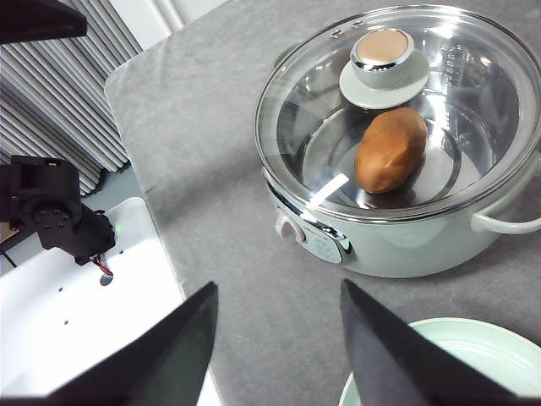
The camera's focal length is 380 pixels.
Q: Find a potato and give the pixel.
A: <390, 149>
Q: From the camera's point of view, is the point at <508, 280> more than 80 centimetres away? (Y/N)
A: N
